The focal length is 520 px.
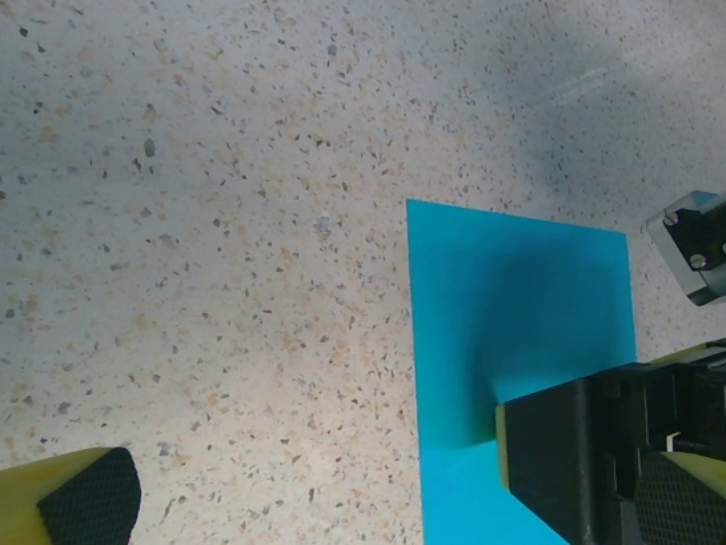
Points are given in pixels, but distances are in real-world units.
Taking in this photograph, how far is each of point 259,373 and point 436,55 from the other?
0.542ft

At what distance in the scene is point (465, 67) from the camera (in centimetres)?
25.3

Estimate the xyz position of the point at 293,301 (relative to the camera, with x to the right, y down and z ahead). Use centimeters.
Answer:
(-2.4, 1.0, 18.3)

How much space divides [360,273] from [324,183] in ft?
0.121

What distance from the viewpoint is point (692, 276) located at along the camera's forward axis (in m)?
0.192

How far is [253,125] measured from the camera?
18.1 centimetres

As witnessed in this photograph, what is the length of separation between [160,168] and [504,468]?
168mm

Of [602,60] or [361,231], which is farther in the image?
[602,60]

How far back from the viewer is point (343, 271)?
0.644 feet

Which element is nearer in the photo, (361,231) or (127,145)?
(127,145)

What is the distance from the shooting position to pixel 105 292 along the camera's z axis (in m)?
0.147

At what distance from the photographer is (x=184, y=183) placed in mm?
164

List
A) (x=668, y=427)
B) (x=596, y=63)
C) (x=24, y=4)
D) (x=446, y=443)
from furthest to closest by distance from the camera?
1. (x=596, y=63)
2. (x=446, y=443)
3. (x=668, y=427)
4. (x=24, y=4)

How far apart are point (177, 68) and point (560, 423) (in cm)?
17.6

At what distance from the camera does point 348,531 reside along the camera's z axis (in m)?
0.185

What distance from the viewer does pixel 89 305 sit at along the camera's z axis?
14.5 centimetres

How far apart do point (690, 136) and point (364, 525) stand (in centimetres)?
40.7

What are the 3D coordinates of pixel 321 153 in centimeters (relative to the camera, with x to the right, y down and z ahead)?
(-1.5, -4.4, 19.7)

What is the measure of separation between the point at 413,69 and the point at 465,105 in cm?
3.4

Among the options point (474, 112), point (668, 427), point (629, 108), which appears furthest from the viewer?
point (629, 108)

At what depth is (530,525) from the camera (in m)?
0.245

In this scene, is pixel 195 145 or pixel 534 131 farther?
pixel 534 131

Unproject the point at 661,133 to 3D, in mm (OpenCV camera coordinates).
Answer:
(223, -104, 381)
